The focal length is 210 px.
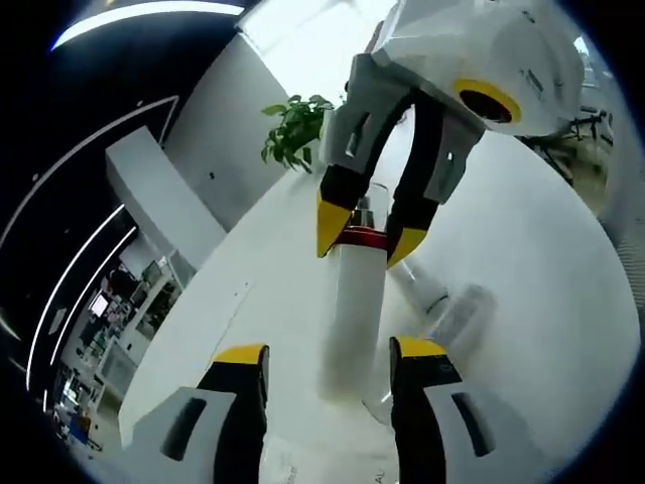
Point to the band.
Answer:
(361, 239)

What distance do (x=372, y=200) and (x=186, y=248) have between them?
272.3cm

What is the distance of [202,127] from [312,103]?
8.884 ft

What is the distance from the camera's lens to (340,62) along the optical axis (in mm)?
1602

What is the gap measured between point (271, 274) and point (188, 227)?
8.289 ft

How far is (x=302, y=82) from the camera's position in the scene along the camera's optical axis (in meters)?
1.833

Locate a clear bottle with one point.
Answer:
(462,308)

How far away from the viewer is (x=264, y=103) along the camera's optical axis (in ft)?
6.802

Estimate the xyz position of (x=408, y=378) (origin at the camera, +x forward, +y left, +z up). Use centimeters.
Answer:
(6.4, -3.0, -5.0)

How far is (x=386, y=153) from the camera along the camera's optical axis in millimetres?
577

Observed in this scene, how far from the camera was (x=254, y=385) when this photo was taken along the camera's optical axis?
6.5cm

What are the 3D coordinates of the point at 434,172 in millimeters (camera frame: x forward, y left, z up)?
(117, -67, 44)

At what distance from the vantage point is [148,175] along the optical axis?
1921 mm

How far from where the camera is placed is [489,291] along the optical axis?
14.6 centimetres

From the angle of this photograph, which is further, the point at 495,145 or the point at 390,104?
the point at 495,145

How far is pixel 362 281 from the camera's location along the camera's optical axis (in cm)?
13.9

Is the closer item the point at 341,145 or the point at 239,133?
the point at 341,145

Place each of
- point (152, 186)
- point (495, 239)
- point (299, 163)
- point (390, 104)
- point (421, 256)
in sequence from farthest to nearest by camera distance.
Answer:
point (152, 186) → point (299, 163) → point (421, 256) → point (495, 239) → point (390, 104)

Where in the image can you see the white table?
(524, 303)

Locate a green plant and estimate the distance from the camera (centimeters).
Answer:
(294,129), 69.7 centimeters

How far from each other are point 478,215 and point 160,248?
3223 millimetres
